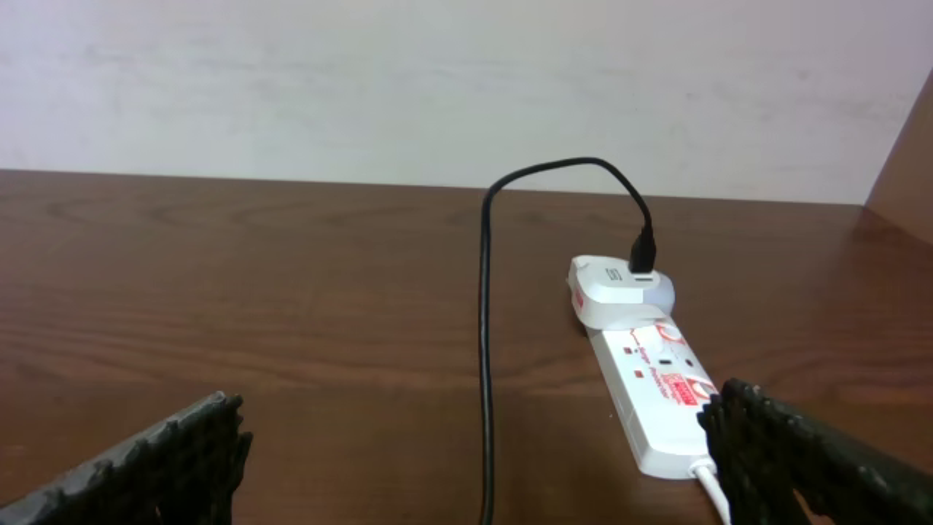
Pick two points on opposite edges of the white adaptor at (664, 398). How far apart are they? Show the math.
Real size ≈ 15.7 cm
Edge pixels: (607, 257), (696, 476)
Apparent size = √((696 − 607)² + (476 − 257)²) = 236 px
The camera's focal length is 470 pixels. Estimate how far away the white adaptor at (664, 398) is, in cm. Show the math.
Distance from the camera = focal length × real size ÷ apparent size = 470 × 15.7 ÷ 236 = 31.3 cm
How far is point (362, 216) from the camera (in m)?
0.529
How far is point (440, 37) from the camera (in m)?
0.523
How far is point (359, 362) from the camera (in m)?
0.337
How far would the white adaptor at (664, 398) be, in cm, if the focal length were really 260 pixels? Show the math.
Distance from the camera = focal length × real size ÷ apparent size = 260 × 15.7 ÷ 236 = 17.3 cm
